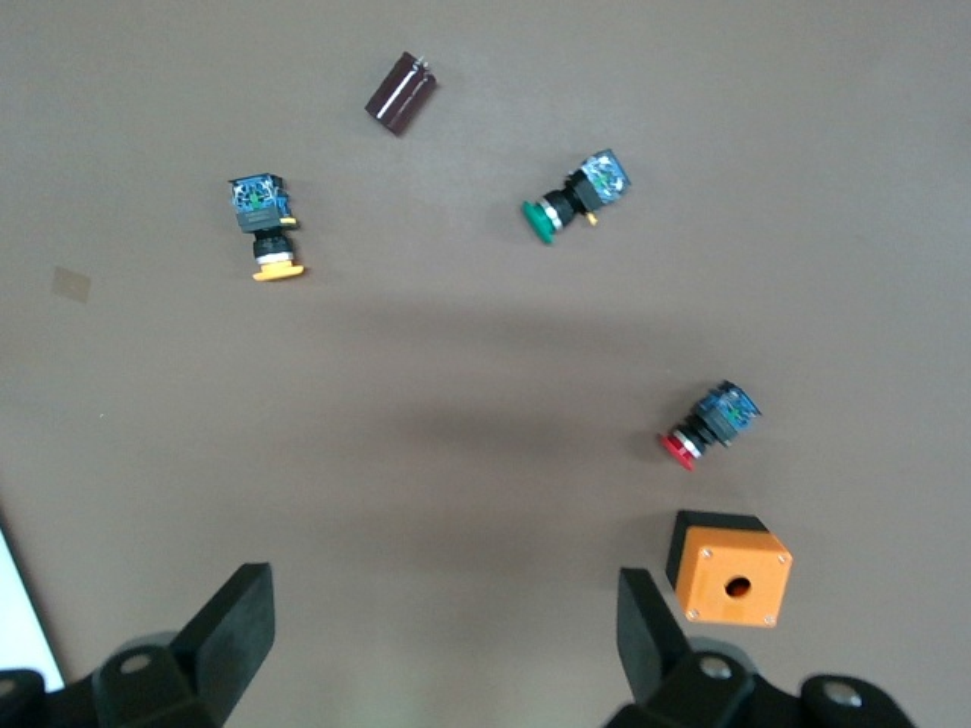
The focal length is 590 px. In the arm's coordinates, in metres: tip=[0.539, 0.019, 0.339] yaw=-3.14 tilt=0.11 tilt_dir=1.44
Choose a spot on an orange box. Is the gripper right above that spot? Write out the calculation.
Orange box: pixel (730, 564)
Spot straight below the gripper: (478, 346)
Gap right in the picture ~ 0.208 m
Gap up in the picture ~ -0.176 m
Picture right, in the arm's axes = (cos(yaw), sin(yaw)) = (cos(-3.14), sin(-3.14)) = (-1.000, -0.002)
Picture up, in the arm's axes = (-sin(yaw), cos(yaw)) = (0.002, -1.000)
Move = gap right * picture right + gap up * picture up = 0.208 * (-1.000, -0.002) + (-0.176) * (0.002, -1.000) = (-0.208, 0.176) m
Target = tip + move = (0.539, 0.019) + (-0.208, 0.176) = (0.331, 0.195) m
Length of the move = sqrt((-0.208)**2 + 0.176**2) = 0.272 m
Lined up (within 0.02 m)? 0.272 >= 0.02, so no
